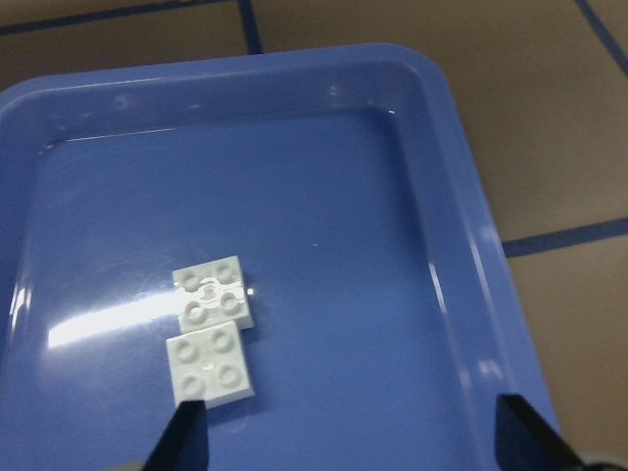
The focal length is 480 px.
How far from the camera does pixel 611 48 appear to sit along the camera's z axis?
32.6cm

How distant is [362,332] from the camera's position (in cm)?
23.6

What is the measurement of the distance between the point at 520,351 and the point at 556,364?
4.4cm

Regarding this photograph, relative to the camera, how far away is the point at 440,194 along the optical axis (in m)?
0.249

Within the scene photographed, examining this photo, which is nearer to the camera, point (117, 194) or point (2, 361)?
point (2, 361)

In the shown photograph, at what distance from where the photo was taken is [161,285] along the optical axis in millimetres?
248

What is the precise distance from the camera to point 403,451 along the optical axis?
8.33 inches

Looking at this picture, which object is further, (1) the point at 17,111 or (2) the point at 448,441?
(1) the point at 17,111

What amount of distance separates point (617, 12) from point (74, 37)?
0.391 m

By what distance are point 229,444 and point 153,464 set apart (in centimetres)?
11.0

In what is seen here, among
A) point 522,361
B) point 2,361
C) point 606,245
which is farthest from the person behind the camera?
point 606,245

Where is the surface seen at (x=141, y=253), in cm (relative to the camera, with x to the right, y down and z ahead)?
(-9.3, 1.0, 25.6)

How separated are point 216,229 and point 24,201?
0.364 feet

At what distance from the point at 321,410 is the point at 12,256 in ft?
0.590

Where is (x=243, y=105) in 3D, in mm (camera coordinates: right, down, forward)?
(-43, -79, 291)

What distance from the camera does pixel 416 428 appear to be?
0.216 metres

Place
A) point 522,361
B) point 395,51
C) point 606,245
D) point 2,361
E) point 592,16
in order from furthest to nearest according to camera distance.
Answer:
point 592,16
point 395,51
point 606,245
point 2,361
point 522,361

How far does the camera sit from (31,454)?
0.211m

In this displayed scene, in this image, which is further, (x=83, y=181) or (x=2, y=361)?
(x=83, y=181)

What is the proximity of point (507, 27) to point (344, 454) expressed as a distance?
30.2 centimetres

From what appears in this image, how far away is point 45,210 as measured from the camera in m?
0.268

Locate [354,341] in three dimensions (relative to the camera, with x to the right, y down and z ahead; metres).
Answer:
(0.020, 0.052, 0.234)

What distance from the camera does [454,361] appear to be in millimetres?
229
